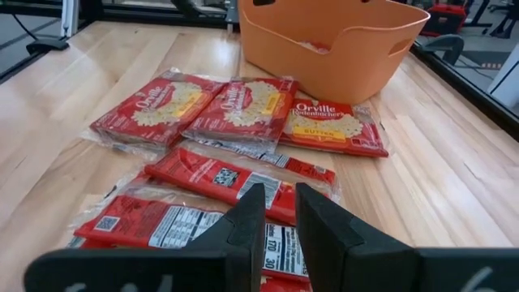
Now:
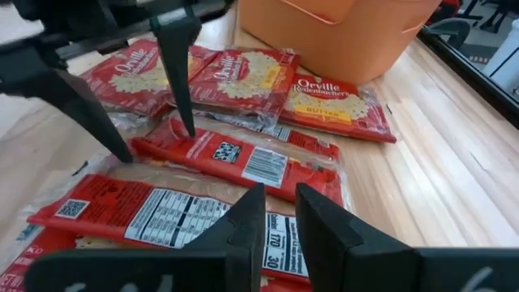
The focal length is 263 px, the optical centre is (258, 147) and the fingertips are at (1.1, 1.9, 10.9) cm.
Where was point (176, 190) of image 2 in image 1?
[189, 207]
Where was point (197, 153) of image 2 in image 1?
[198, 178]
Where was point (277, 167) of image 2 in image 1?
[270, 190]
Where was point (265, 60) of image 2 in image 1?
[266, 88]
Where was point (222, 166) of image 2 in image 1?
[220, 189]
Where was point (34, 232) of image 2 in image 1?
[78, 243]
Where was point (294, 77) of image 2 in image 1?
[293, 102]
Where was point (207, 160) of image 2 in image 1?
[207, 184]
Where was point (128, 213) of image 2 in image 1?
[151, 226]
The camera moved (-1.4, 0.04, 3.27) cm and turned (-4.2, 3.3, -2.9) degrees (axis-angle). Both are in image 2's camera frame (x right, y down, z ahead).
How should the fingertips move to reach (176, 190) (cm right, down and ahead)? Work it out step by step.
Match in image 1: (189, 207)
Lens distortion: small
Without the rotation = (189, 207) rotated by (4.2, -3.3, 2.9) degrees = (171, 184)
Parallax in y = 184 − 190 = -6 px, too small to triangulate
Depth by eye ≈ 16.2 cm
Right of the camera = (x − centre x) × depth / focal length = (176 − 258) × 16.2 / 263 = -5.1 cm
Down from the camera = (y − centre y) × depth / focal length = (190 − 147) × 16.2 / 263 = 2.6 cm
From the fingertips = (right, down, depth) − fingertips = (-5.1, 2.6, 16.2) − (1.1, 1.9, 10.9) = (-6.2, 0.7, 5.3) cm
Between the fingers? no
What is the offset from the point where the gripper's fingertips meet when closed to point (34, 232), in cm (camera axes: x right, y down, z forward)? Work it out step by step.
Match in image 1: (78, 243)
Lens distortion: small
Without the rotation = (78, 243) rotated by (4.2, -3.3, 2.9) degrees = (55, 216)
Parallax in x = 55 − 34 = 21 px
Pixels from centre = 55 − 258 = -203 px
Depth = (focal length × move right − pixels from centre × move ahead) / parallax = (263 × (-1.4) − (-203) × 3.27) / 21 = (-368.2 − (-663.81)) / 21 = 295.61 / 21 = 14.1 cm
Right of the camera = (x − centre x) × depth / focal length = (34 − 258) × 14.1 / 263 = -12.0 cm
Down from the camera = (y − centre y) × depth / focal length = (232 − 147) × 14.1 / 263 = 4.6 cm
From the fingertips = (right, down, depth) − fingertips = (-12.0, 4.6, 14.1) − (1.1, 1.9, 10.9) = (-13.1, 2.7, 3.2) cm
Between the fingers? no
